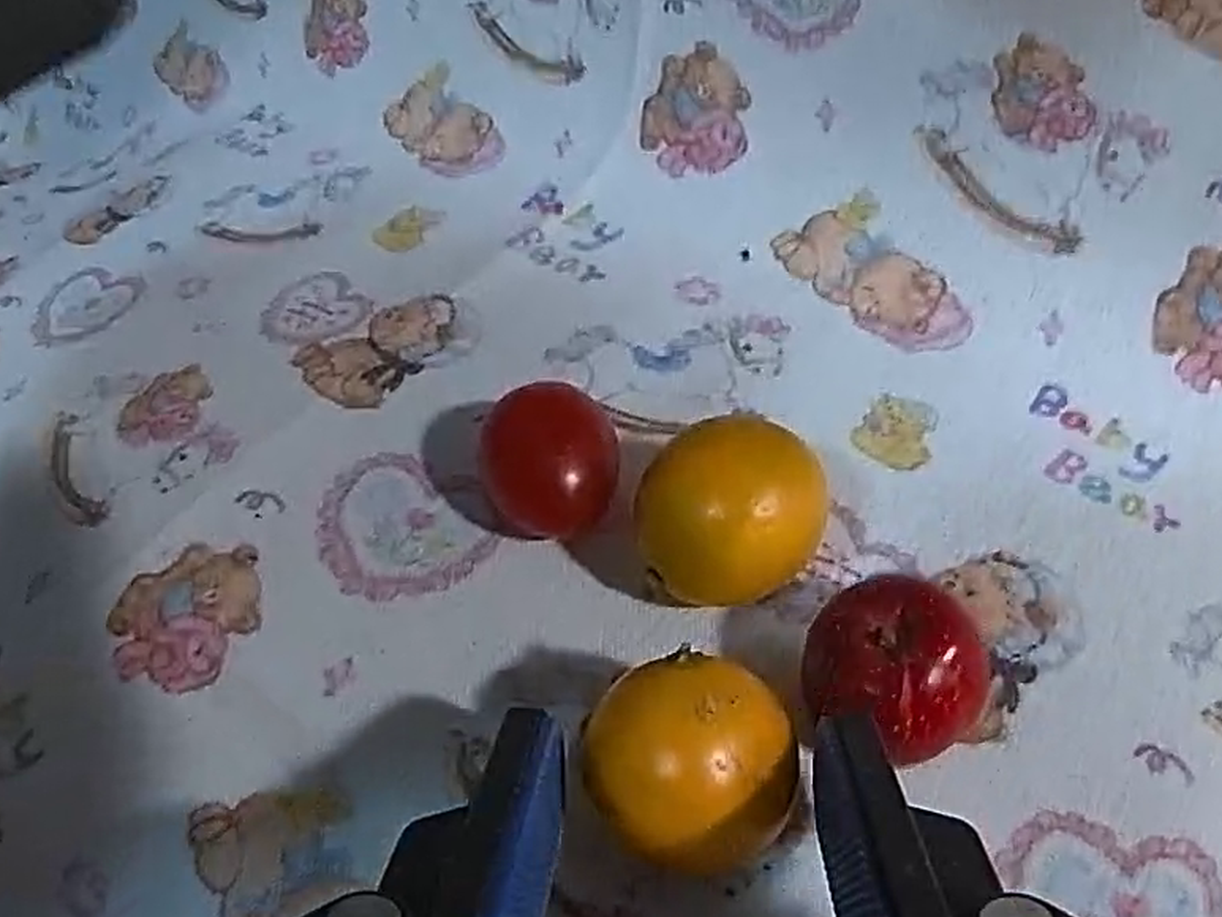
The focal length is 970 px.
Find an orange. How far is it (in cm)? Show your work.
Position in the image: (691, 770)
Edges: (622, 677), (764, 848)
Size in pixels = √((764 − 622)² + (848 − 677)²) = 222 px
Physical size ≈ 2.8 cm
Depth = focal length × physical size ÷ size in pixels = 970 × 2.8 ÷ 222 = 12.2 cm
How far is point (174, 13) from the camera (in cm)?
29.2
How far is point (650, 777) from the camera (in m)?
0.113
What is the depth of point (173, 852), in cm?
12.4
